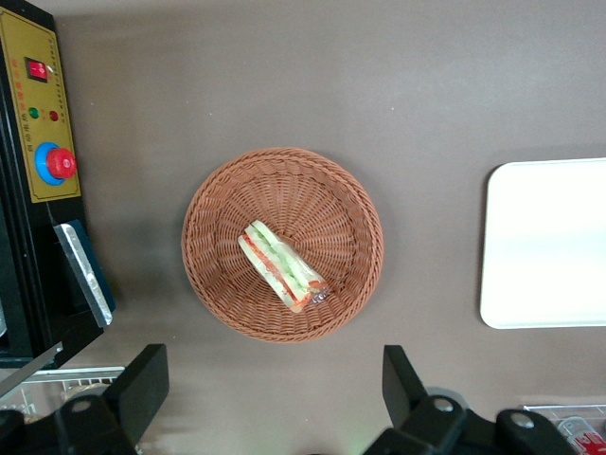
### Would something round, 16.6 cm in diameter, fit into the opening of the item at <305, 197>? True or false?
True

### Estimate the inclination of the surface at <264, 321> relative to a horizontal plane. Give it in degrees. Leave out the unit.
55

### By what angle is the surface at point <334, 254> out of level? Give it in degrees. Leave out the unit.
4

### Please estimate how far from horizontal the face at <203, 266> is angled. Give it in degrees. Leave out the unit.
62

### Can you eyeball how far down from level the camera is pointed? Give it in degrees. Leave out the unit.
77

